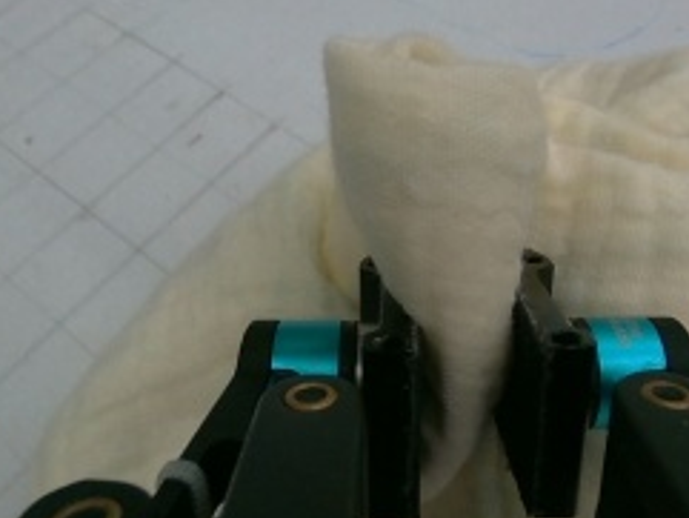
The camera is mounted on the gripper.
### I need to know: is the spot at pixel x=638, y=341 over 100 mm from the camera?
nope

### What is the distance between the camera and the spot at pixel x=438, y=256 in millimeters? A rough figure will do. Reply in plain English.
Along the camera's viewing axis, the spot at pixel x=438, y=256 is 86 mm out.

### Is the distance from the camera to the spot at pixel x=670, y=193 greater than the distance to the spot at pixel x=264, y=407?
yep

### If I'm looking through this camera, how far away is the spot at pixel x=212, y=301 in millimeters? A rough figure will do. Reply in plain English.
From the lens, the spot at pixel x=212, y=301 is about 144 mm away.

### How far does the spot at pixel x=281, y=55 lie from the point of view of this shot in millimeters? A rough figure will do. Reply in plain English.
The image puts the spot at pixel x=281, y=55 at a depth of 185 mm.

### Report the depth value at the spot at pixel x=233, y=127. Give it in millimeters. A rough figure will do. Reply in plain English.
The estimated depth of the spot at pixel x=233, y=127 from the camera is 172 mm.

